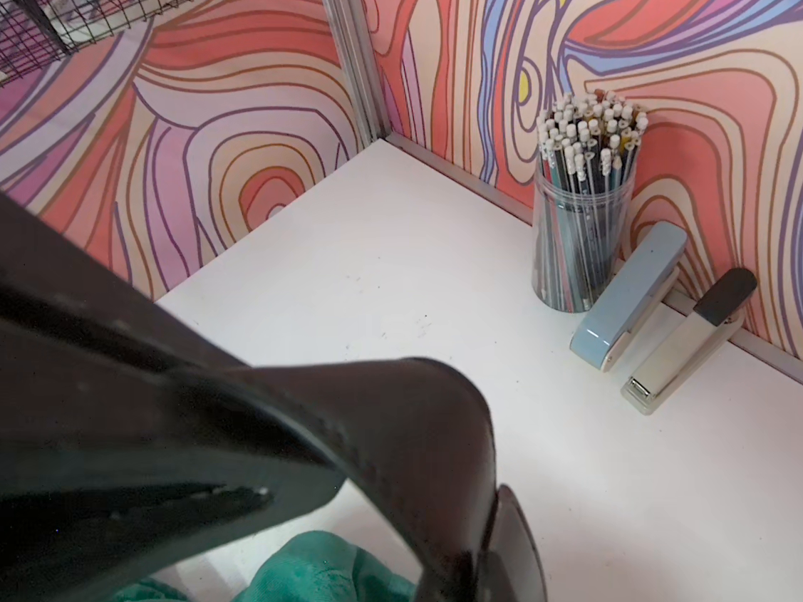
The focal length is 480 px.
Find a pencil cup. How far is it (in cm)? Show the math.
Pixel: (577, 221)
Edge pixels: (535, 238), (616, 248)
Apparent size = sqrt((616 - 535)^2 + (248 - 238)^2) = 82 px
Physical size: about 7.6 cm
Distance = focal length * physical size / apparent size = 480 * 7.6 / 82 = 44.5 cm
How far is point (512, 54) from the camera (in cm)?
49.9
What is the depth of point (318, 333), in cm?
51.9
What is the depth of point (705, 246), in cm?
47.8
